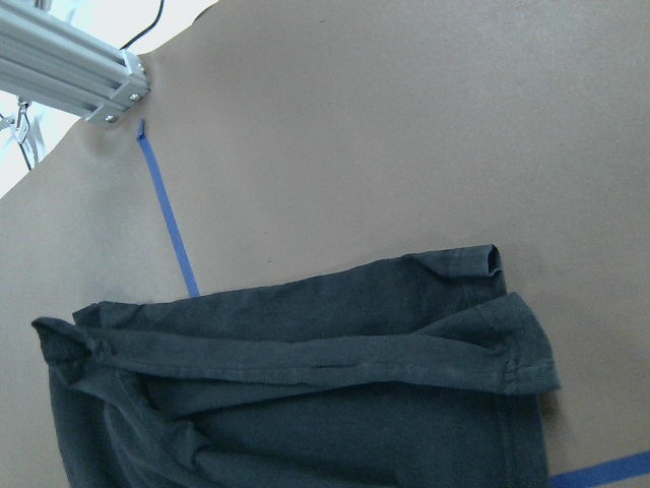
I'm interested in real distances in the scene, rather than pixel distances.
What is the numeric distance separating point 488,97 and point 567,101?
4.4 centimetres

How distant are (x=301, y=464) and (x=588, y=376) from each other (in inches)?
6.84

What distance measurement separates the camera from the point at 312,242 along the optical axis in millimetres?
322

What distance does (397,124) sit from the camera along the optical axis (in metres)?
0.307

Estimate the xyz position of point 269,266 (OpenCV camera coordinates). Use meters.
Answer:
(-0.040, 0.017, 0.334)

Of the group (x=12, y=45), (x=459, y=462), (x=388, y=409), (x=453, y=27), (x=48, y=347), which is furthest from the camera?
(x=48, y=347)

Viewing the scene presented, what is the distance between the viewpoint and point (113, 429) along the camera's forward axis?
349 mm

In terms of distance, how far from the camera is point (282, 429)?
0.980ft

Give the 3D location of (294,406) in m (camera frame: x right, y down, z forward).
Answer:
(-0.020, 0.104, 0.297)

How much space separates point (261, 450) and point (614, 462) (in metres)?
0.201

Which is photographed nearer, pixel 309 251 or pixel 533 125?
pixel 533 125

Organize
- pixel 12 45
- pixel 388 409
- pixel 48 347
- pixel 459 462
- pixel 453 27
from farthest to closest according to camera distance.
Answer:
pixel 48 347
pixel 12 45
pixel 453 27
pixel 388 409
pixel 459 462

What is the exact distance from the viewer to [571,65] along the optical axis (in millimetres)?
267

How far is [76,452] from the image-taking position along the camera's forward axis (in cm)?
36.6

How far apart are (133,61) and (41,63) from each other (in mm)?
72

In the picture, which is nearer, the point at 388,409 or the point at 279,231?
the point at 388,409

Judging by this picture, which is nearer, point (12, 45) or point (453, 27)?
point (453, 27)

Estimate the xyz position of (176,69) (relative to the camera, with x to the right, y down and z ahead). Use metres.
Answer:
(-0.129, -0.149, 0.405)

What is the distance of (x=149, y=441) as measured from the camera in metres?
0.336

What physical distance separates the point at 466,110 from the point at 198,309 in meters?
0.229

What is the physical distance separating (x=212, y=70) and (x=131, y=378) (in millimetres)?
251

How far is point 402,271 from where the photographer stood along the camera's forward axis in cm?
28.4

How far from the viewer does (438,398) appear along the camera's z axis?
0.868 ft
